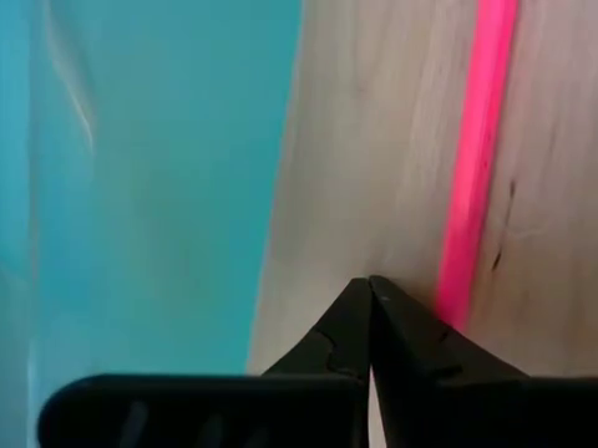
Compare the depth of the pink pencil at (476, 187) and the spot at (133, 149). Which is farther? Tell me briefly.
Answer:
The spot at (133, 149) is further.
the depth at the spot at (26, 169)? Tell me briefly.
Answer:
Maybe 17.7 centimetres.
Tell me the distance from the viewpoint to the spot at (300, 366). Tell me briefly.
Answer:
6.0 centimetres from the camera.
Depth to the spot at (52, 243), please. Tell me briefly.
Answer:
It's about 17.5 centimetres away.
